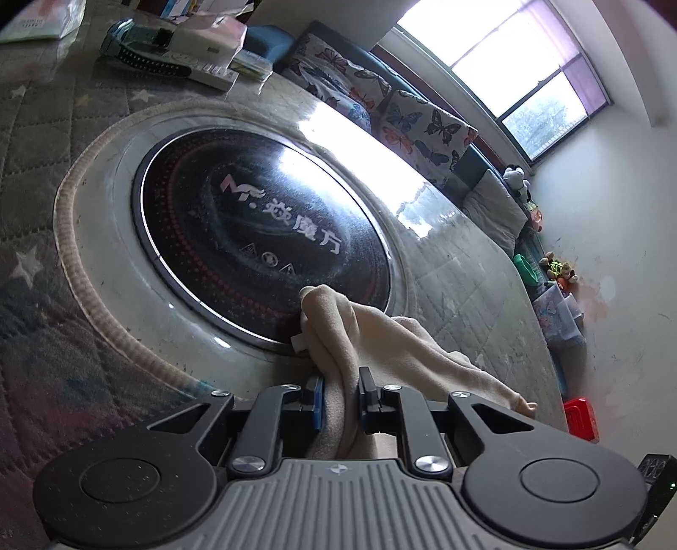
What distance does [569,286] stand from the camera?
2026mm

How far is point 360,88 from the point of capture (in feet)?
5.002

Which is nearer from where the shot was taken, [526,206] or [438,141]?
[438,141]

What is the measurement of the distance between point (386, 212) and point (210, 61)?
0.294m

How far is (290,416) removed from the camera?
0.318 ft

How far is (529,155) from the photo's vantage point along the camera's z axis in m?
2.666

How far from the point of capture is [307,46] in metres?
1.337

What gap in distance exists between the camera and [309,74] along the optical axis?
1.336 metres

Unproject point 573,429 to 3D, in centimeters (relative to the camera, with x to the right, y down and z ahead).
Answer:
(134.7, 75.7, 132.7)

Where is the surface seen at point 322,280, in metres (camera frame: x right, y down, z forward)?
(-0.013, -0.014, 0.235)

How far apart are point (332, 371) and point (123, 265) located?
123 mm

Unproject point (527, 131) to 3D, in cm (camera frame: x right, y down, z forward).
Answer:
(192.2, -171.3, 246.7)

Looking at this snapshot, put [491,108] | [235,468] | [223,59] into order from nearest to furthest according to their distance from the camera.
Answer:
[235,468], [223,59], [491,108]

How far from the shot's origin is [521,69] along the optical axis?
6.486ft

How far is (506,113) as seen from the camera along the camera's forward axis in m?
2.353

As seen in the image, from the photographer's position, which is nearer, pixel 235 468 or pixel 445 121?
pixel 235 468

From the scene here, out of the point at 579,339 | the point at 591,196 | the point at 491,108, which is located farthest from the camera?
the point at 491,108

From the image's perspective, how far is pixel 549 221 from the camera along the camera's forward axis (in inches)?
94.25

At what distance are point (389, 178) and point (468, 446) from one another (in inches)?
16.65

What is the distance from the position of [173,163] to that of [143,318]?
12.9cm

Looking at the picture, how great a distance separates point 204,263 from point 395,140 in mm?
1850

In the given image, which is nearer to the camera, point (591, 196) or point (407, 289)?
point (407, 289)

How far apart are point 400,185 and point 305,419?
1.383 ft
